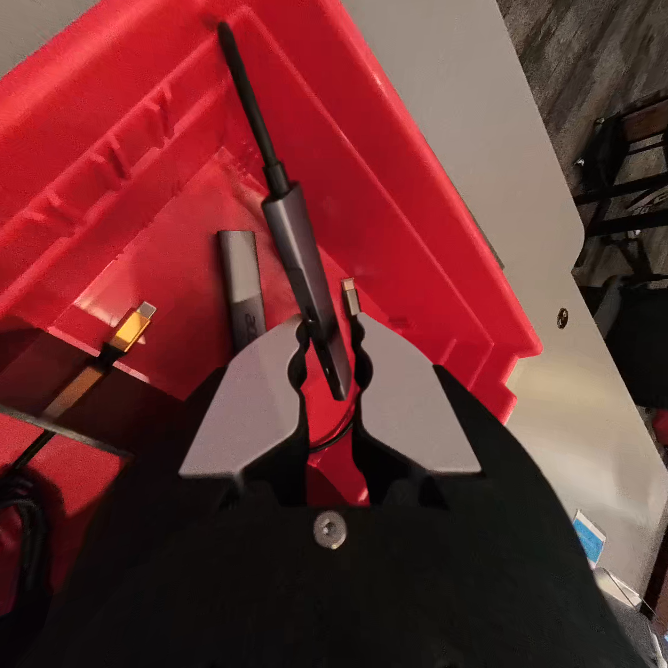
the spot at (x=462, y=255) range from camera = 14 cm.
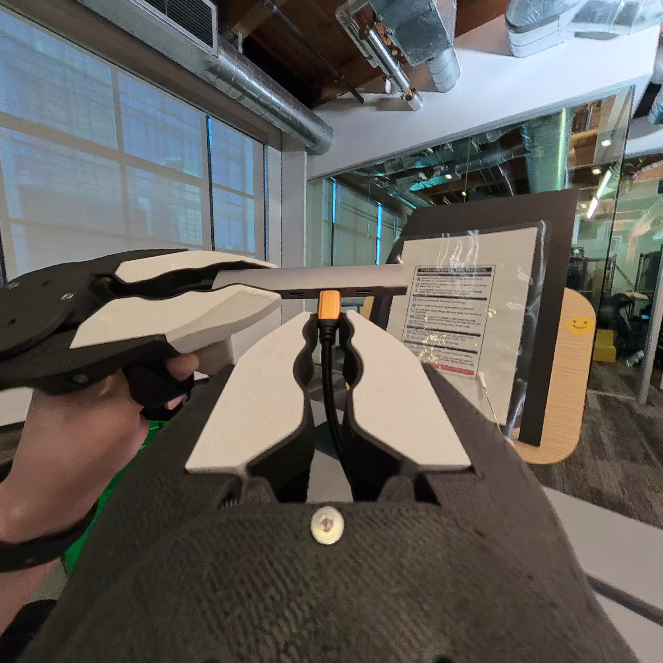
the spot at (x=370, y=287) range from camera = 15 cm.
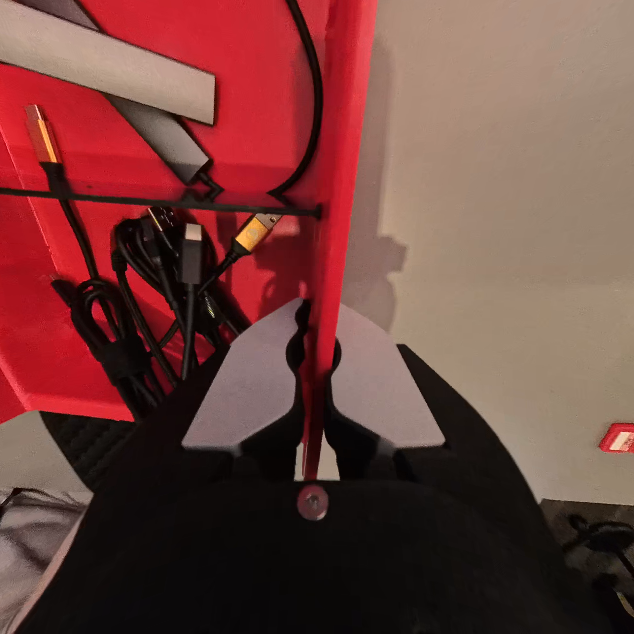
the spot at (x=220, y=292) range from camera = 18 cm.
